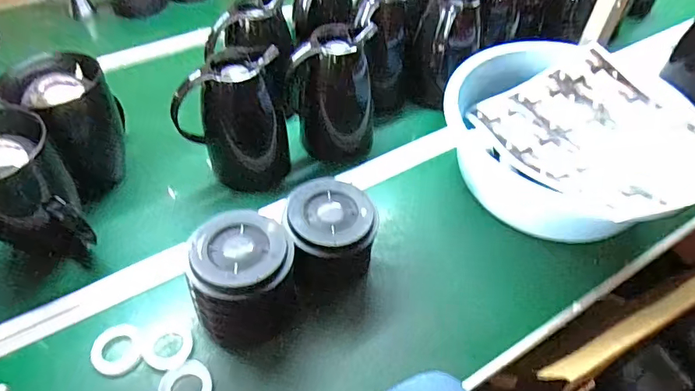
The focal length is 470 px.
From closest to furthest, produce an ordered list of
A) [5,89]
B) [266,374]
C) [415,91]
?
[266,374] < [5,89] < [415,91]

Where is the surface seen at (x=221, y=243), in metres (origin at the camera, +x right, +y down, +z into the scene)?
(-0.146, 0.056, 0.544)

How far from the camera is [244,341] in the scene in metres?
0.579

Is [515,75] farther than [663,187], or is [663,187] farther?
[515,75]

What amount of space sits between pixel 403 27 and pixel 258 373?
609 mm

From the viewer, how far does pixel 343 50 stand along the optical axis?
28.09 inches

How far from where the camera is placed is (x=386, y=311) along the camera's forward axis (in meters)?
0.621

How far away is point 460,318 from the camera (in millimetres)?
641

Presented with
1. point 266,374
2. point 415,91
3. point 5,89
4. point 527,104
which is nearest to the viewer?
point 266,374

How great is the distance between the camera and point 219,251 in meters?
0.538

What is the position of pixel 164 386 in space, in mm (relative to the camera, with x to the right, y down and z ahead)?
(-214, 225, 548)

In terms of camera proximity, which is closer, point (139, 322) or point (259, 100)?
point (139, 322)

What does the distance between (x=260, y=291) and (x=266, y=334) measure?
0.092m

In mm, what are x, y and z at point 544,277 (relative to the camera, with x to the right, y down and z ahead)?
(283, 118, 672)

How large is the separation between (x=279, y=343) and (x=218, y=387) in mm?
85

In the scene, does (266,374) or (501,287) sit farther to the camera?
(501,287)

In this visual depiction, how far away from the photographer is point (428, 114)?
0.862 meters

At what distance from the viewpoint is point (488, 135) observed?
0.753 metres

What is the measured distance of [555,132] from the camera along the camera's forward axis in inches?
28.93

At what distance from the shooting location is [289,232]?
1.857 ft

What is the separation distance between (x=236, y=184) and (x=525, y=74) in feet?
1.742

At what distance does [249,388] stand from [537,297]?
1.337 ft

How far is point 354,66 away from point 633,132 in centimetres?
43.2
